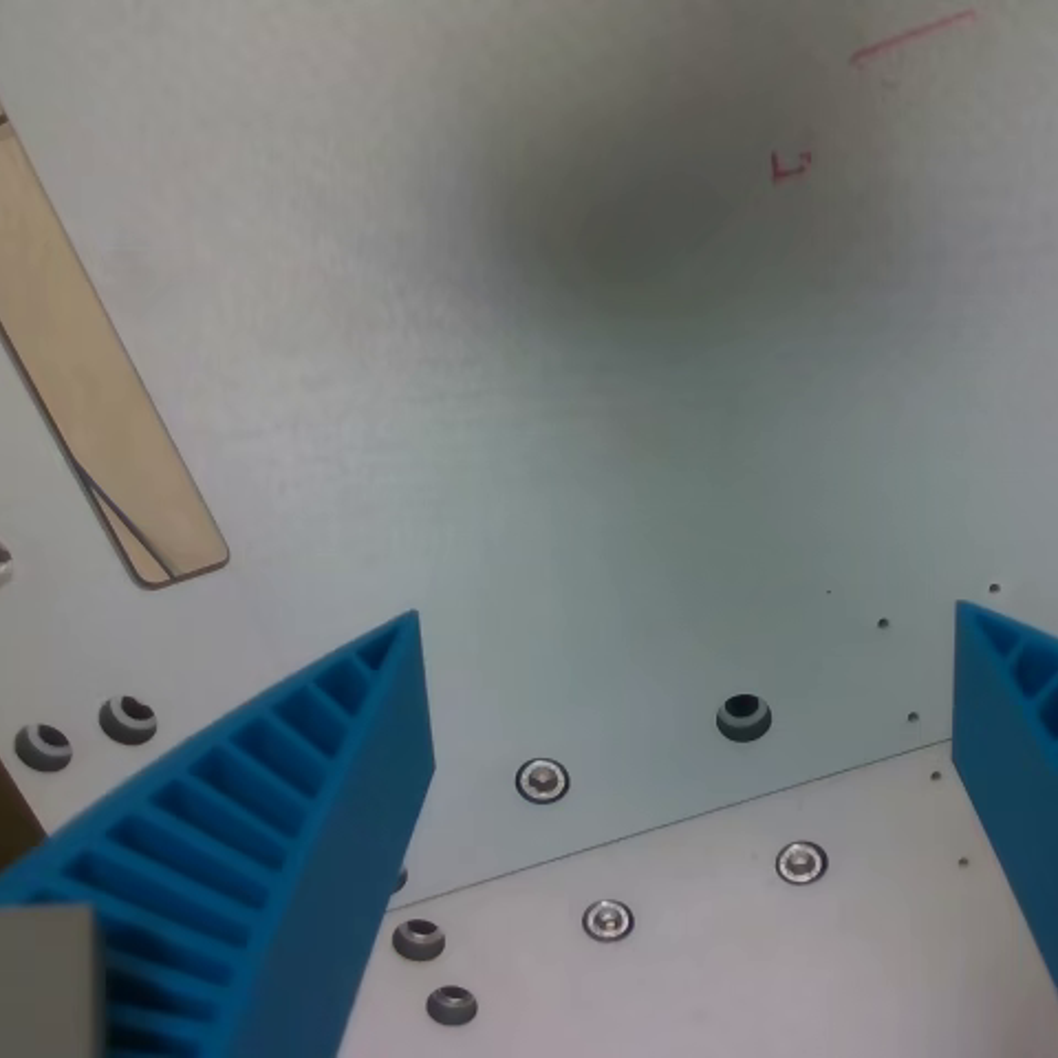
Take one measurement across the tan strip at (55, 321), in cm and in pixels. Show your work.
Physical span ≈ 3.0 cm
Edge pixels: (9, 345), (97, 300)
Span in the image = √((97 - 9)² + (345 - 300)²) = 99 px
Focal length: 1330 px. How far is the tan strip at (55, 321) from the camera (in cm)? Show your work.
Distance = focal length · physical span / span in the image = 1330 · 3.0 / 99 = 40.3 cm
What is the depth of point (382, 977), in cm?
48.4
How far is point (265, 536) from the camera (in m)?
0.409
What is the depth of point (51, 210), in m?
0.367
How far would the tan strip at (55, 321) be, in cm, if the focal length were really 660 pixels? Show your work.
Distance = focal length · physical span / span in the image = 660 · 3.0 / 99 = 20.0 cm
